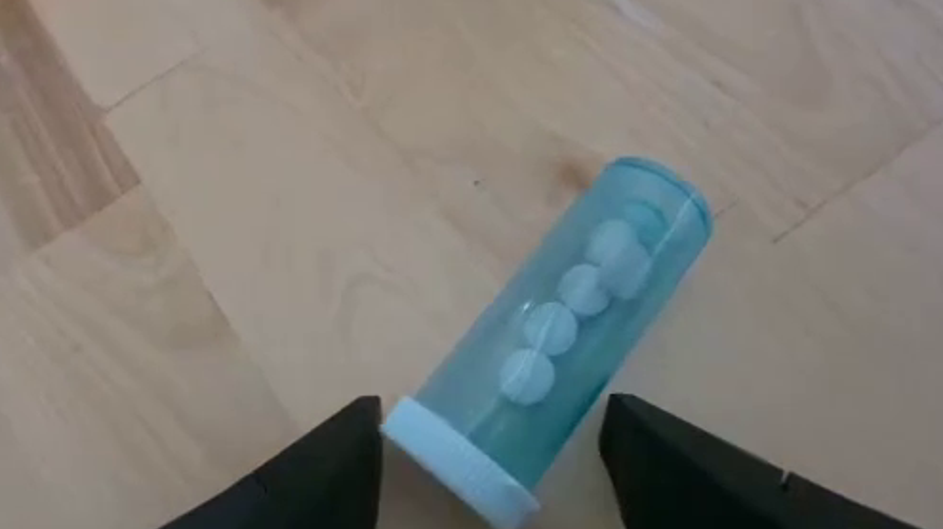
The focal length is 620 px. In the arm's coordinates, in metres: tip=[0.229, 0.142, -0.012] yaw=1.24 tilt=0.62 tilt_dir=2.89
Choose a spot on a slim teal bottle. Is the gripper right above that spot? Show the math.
Slim teal bottle: pixel (484, 425)
Going straight down, the gripper lands at: (495, 416)
Error right in the picture ≈ -0.002 m
Error up in the picture ≈ -0.003 m
Picture right, in the arm's axes = (cos(yaw), sin(yaw)) = (cos(1.24), sin(1.24)) = (0.325, 0.946)
Picture up, in the arm's axes = (-sin(yaw), cos(yaw)) = (-0.946, 0.325)
Move = error right × picture right + error up × picture up = -0.002 × (0.325, 0.946) + (-0.003) × (-0.946, 0.325) = (0.002, -0.003) m
Goal = tip + move = (0.229, 0.142) + (0.002, -0.003) = (0.231, 0.139) m
Length of the move = √(0.002² + (-0.003)²) = 0.004 m
Lined up (within 0.02 m)? 0.004 < 0.02, so yes
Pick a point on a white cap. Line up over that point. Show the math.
White cap: pixel (418, 427)
Going straight down, the gripper lands at: (495, 416)
Error right in the picture ≈ -0.011 m
Error up in the picture ≈ -0.004 m
Picture right, in the arm's axes = (cos(yaw), sin(yaw)) = (cos(1.24), sin(1.24)) = (0.325, 0.946)
Picture up, in the arm's axes = (-sin(yaw), cos(yaw)) = (-0.946, 0.325)
Move = error right × picture right + error up × picture up = -0.011 × (0.325, 0.946) + (-0.004) × (-0.946, 0.325) = (0.000, -0.012) m
Goal = tip + move = (0.229, 0.142) + (0.000, -0.012) = (0.229, 0.130) m
Length of the move = √(0.000² + (-0.012)²) = 0.012 m
Lined up before moving (within 0.02 m)? 0.012 < 0.02, so yes
